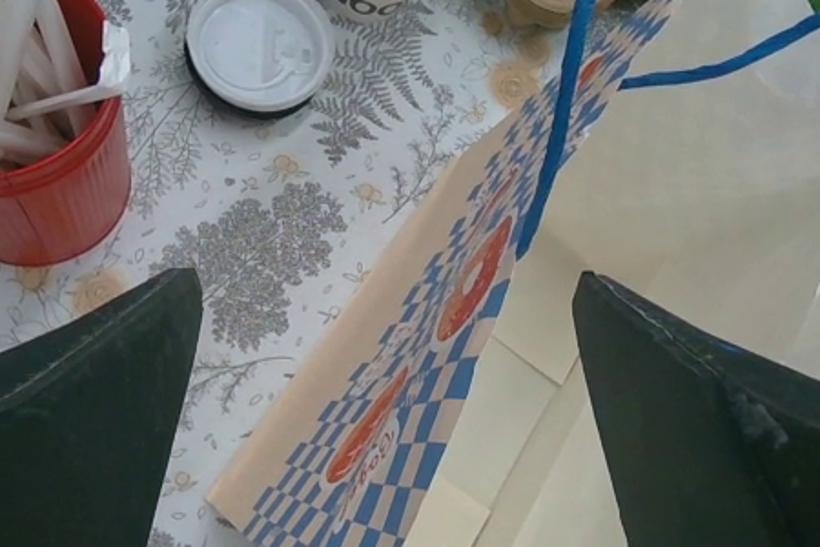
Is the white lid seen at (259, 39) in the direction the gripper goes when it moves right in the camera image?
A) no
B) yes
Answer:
A
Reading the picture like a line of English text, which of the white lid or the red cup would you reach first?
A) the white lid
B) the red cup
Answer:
B
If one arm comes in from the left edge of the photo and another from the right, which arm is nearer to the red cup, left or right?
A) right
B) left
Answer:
B
